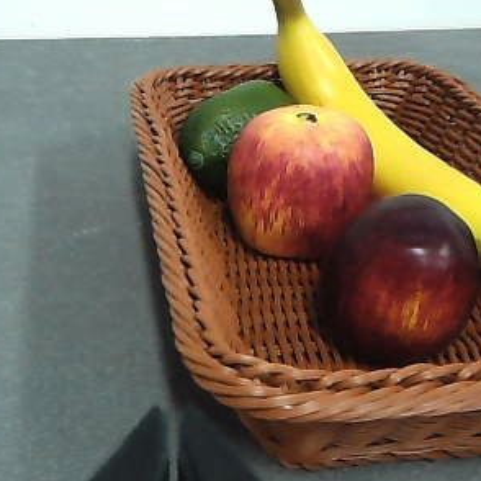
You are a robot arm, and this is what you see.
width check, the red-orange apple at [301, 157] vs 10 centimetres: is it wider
no
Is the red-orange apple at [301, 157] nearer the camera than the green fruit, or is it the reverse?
the red-orange apple
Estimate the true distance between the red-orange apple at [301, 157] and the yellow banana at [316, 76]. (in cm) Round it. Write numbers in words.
ten centimetres
